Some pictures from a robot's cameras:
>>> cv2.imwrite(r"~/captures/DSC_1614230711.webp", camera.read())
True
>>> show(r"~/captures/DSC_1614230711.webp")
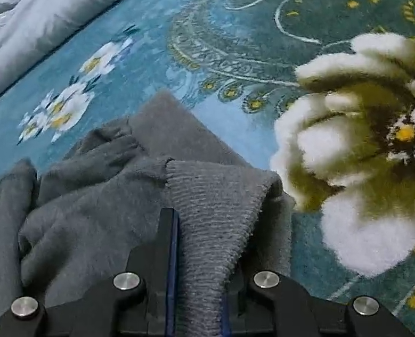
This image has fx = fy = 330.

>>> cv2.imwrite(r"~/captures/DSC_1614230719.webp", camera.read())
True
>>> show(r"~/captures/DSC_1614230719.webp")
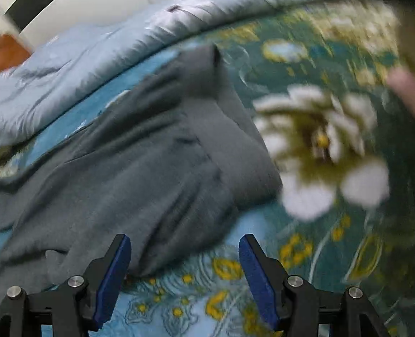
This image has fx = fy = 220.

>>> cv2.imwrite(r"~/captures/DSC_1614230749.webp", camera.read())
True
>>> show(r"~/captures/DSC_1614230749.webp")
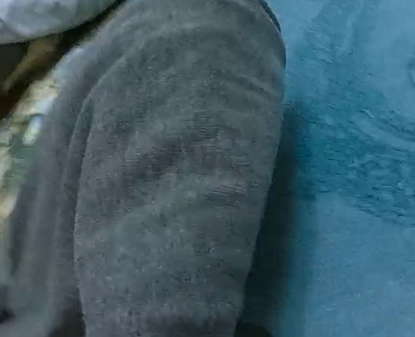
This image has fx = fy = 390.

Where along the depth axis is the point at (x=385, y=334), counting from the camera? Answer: 109 mm
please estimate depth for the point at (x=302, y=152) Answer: 176 mm
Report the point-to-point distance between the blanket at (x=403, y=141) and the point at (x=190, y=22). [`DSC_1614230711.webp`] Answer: 258 mm
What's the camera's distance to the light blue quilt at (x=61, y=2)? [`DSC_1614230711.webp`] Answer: 494 mm
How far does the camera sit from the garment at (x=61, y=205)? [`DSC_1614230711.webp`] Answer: 189 mm
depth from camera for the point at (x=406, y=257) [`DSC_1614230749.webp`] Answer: 117 mm
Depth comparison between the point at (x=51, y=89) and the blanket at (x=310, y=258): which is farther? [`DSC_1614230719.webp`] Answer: the point at (x=51, y=89)
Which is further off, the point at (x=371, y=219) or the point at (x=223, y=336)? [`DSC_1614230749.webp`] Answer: the point at (x=371, y=219)
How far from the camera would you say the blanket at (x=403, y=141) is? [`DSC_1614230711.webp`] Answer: 153 mm
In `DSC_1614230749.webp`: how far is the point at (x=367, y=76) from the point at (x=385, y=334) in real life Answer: 117 mm
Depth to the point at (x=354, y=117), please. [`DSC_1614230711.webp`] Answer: 175 mm
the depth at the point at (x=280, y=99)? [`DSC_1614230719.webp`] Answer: 231 mm
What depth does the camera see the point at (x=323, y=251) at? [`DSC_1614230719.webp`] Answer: 128 mm
